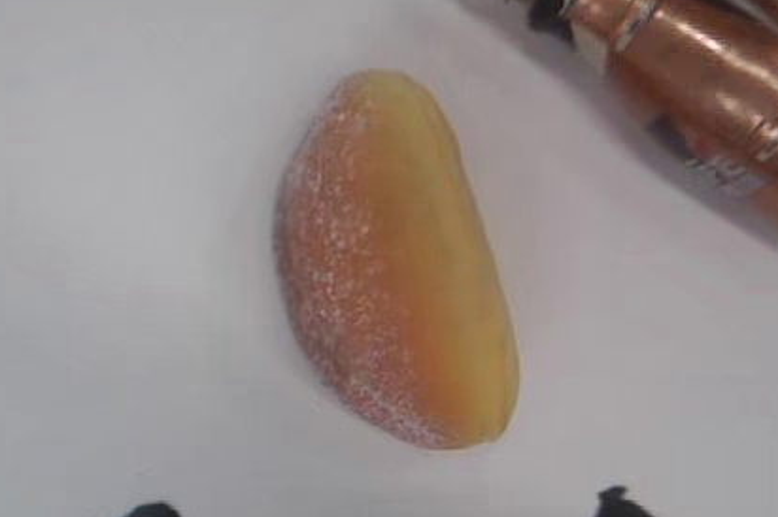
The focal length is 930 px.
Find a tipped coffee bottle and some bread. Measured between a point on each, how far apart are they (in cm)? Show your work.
Tipped coffee bottle: pixel (746, 76), depth ≈ 27.3 cm
Bread: pixel (397, 259), depth ≈ 25.0 cm
Offset across the image ≈ 11.6 cm
Depth offset = 27.3 − 25.0 = 2.3 cm
Total distance = √(offset across the image² + depth offset²) = √(11.6² + 2.3²) = 11.8 cm
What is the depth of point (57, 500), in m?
0.300
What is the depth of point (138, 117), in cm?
30.5
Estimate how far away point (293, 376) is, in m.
0.309
